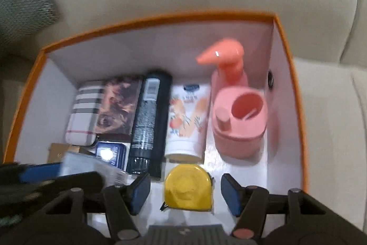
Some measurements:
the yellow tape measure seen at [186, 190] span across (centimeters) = 5.3
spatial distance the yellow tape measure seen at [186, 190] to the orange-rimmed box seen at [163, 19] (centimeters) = 18.1
